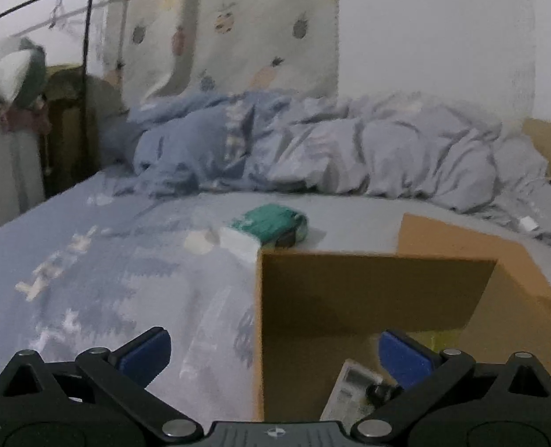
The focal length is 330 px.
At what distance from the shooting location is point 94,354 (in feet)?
0.28

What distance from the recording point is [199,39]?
1.20m

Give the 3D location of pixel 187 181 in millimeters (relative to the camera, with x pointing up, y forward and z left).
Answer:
(105, 788, 215)

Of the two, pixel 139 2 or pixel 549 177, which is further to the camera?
pixel 139 2

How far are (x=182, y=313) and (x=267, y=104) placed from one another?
0.96m

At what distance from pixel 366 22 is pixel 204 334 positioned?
1.31 m

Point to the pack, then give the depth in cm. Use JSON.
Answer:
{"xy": [269, 228], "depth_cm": 50.8}

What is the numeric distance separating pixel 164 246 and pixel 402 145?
0.72 meters

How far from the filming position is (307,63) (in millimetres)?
1208

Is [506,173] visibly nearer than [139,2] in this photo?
Yes

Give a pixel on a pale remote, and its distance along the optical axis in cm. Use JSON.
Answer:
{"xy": [350, 389], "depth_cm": 26.0}

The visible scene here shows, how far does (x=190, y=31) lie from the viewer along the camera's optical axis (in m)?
1.18

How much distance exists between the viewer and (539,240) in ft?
2.29

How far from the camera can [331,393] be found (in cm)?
26.7

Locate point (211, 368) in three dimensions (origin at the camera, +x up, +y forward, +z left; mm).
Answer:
(-137, 289, 62)

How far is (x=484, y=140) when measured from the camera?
0.92m

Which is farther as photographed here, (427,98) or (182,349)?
(427,98)

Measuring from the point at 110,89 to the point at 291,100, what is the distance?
0.82 meters

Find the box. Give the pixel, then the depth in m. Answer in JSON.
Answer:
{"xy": [374, 292], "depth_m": 0.316}

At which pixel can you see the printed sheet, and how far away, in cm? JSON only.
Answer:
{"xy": [92, 278], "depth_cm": 42.4}

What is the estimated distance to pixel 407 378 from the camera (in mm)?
103
